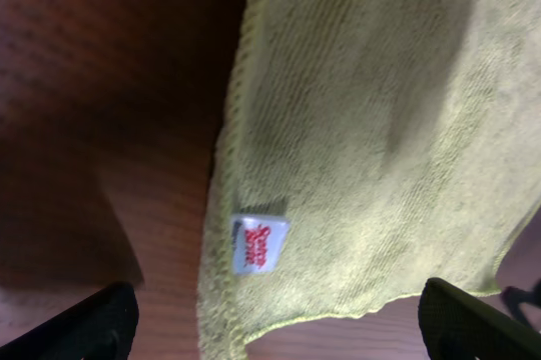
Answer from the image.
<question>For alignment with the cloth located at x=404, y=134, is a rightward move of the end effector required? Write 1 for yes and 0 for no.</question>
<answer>1</answer>
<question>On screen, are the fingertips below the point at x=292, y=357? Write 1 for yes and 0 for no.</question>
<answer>0.</answer>
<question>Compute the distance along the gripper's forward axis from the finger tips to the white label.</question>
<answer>The along-axis distance from the fingertips to the white label works out to 17 mm.</answer>
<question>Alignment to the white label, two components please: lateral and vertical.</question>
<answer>Depth aside, aligning with the white label needs a move of 3 mm left and 11 mm up.</answer>
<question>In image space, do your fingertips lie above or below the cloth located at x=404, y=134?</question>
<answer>In the image, the fingertips are below the cloth located at x=404, y=134.</answer>
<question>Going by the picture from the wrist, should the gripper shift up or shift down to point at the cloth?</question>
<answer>In my own camera frame, to point at the cloth I have to go up.</answer>
